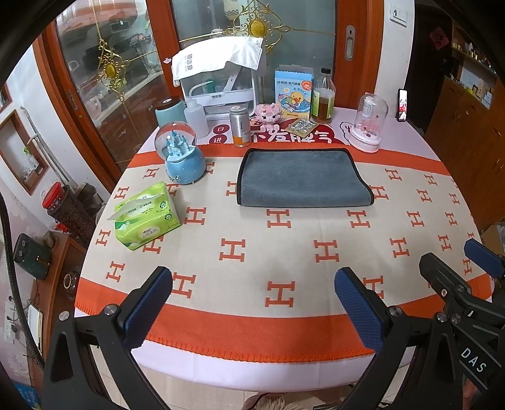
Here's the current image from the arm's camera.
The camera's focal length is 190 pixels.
Before the grasp: does the metal can fit within a 7 centimetres grip aperture? Return JSON. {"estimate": true}
From the camera's point of view, which is nearer: the metal can or the bench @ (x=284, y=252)? Return JSON. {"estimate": "bench"}
How far from the camera would you say the grey towel is (cm)? Return JSON. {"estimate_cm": 42.8}
